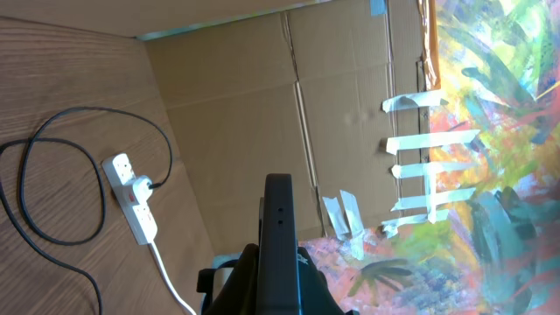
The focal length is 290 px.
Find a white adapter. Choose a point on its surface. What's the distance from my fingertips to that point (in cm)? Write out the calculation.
Where the fingertips would meet: at (278, 258), depth ≈ 9.5 cm
White adapter: at (131, 186), depth ≈ 57.1 cm
Forward = object depth − fingertip depth = 57.1 − 9.5 = 47.6 cm
Right of the fingertips ≈ -30.0 cm
Down from the fingertips ≈ 2.4 cm
Total distance = √(forward² + right² + down²) = √(47.6² + (-30.0)² + 2.4²) = 56.3 cm
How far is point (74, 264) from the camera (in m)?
0.448
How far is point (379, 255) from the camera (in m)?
1.143
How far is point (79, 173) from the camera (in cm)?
49.8
